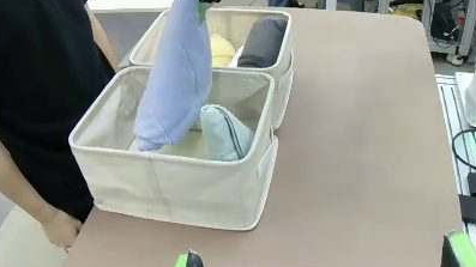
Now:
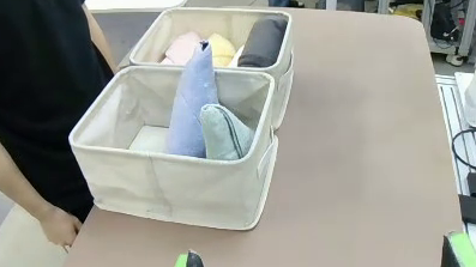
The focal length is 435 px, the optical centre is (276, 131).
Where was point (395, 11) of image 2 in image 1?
[395, 11]
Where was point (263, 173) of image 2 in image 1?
[263, 173]
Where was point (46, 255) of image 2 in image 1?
[46, 256]
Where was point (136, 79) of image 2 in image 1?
[135, 80]
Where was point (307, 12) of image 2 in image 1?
[307, 12]
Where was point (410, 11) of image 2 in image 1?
[410, 10]
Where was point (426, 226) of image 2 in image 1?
[426, 226]
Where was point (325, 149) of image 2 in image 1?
[325, 149]
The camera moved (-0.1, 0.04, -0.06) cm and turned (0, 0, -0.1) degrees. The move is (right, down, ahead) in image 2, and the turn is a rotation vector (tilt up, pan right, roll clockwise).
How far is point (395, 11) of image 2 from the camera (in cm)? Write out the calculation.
Match in image 1: (395, 11)
Lens distortion: too large to triangulate
Estimated depth ≈ 271.0 cm
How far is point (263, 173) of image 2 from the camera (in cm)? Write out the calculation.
Match in image 1: (263, 173)
Lens distortion: small
With the camera's turn undone = (263, 173) rotated by (0, 0, 0.1) degrees = (263, 173)
Shift in x = 263 - 263 = 0 px, too small to triangulate
Estimated depth ≈ 65.8 cm
